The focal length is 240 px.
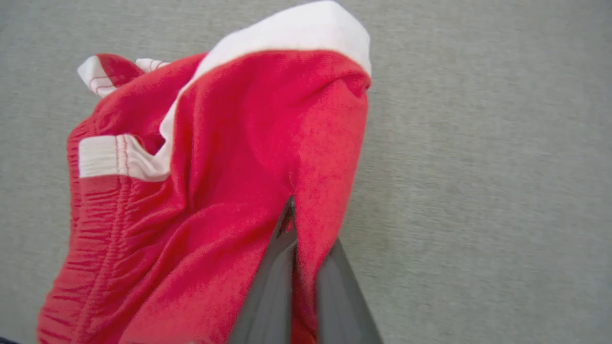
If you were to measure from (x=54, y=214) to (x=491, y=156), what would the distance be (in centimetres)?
28.1

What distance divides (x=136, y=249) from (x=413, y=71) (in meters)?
0.184

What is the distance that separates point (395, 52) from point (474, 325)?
0.175 meters

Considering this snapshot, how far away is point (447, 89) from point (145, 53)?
0.659ft

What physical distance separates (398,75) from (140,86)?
14.8 centimetres

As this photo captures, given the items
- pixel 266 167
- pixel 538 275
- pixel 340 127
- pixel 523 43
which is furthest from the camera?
pixel 523 43

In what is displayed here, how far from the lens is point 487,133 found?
0.479 feet

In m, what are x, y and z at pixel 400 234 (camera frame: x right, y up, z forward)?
(0.057, -0.038, 0.139)

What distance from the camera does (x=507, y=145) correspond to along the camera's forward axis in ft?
0.476

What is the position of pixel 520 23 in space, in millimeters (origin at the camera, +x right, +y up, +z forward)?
(159, 109, 163)

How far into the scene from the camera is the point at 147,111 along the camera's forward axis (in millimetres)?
115

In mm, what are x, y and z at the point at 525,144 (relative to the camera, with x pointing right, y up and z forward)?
(141, 17, 145)

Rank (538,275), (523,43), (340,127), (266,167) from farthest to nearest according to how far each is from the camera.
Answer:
(523,43)
(538,275)
(266,167)
(340,127)

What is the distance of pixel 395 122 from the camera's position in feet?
0.480

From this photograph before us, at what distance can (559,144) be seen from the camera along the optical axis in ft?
0.479

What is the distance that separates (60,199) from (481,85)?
0.934ft

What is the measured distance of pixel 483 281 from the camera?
0.135 metres

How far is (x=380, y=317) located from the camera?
0.444 ft

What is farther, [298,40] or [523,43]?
[523,43]

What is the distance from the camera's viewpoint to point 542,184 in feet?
0.466

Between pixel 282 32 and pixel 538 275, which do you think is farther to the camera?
pixel 538 275

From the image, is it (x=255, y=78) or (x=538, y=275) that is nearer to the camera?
(x=255, y=78)

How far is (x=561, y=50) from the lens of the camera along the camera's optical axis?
0.159m
